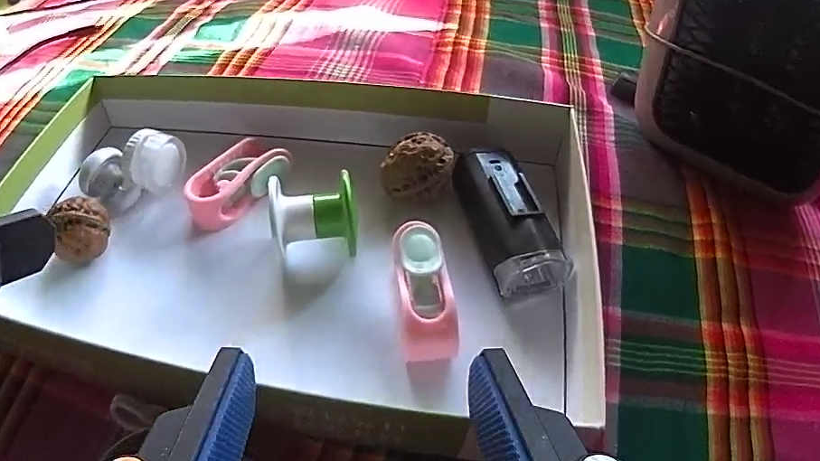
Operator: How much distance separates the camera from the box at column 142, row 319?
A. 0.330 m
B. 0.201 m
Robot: B
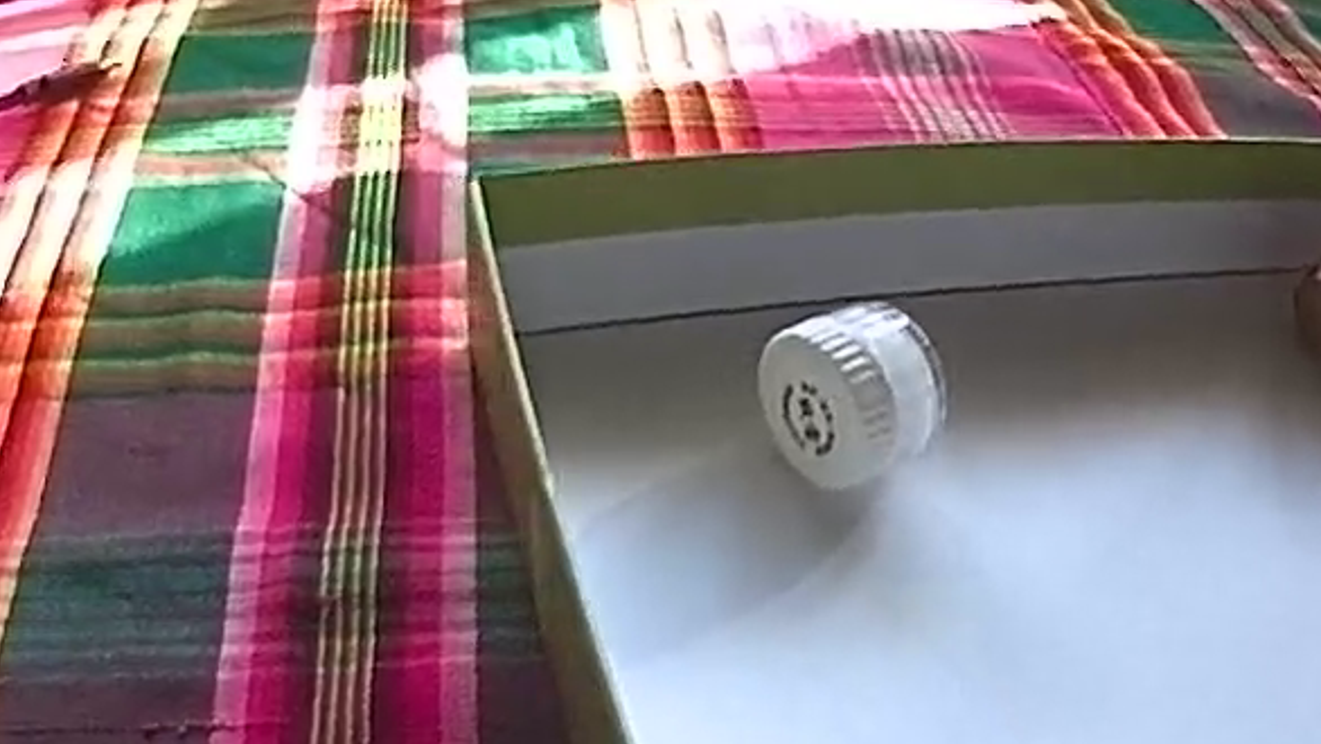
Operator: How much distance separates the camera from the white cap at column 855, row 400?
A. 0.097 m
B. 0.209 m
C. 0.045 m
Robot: B
